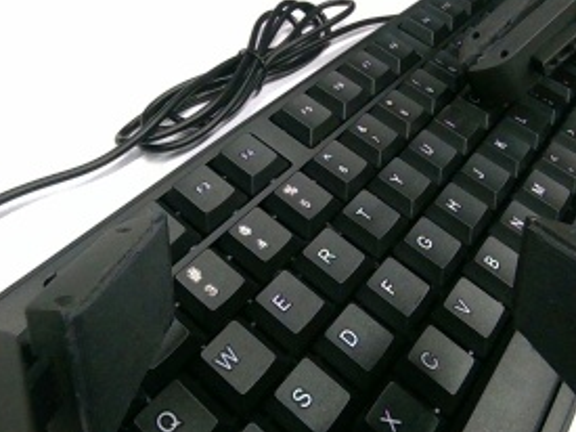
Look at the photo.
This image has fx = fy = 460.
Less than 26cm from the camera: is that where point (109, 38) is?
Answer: yes
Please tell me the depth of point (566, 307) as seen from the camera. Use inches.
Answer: It's roughly 3.0in from the lens.
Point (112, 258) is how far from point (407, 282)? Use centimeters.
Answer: I'd say 8.0cm.
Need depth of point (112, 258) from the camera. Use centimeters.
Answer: Somewhere near 7.6cm.
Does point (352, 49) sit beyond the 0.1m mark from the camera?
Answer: yes
